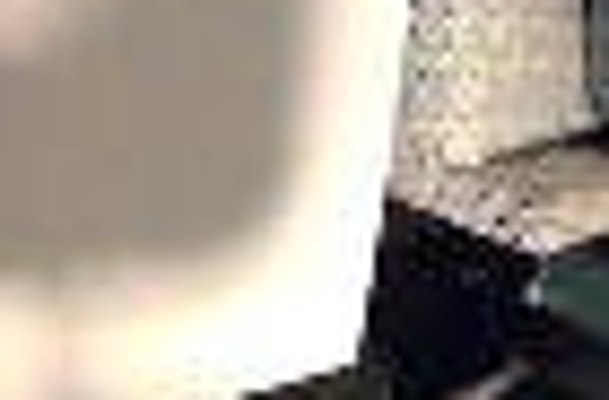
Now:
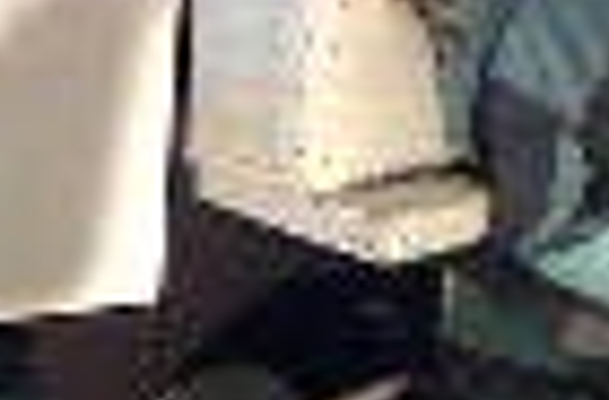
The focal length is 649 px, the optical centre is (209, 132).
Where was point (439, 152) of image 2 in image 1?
[582, 121]
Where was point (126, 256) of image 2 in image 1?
[320, 315]
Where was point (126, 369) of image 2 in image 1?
hidden
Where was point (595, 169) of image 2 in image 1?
out of view
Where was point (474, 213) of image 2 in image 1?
out of view
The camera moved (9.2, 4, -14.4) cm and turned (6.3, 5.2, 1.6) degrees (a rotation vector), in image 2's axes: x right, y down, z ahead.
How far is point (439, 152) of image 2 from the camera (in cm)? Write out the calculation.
In image 1: (582, 121)
Lens distortion: too large to triangulate
Estimated depth ≈ 120.2 cm
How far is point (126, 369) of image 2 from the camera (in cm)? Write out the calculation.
In image 1: hidden, so can't triangulate
Estimated depth ≈ 139.9 cm
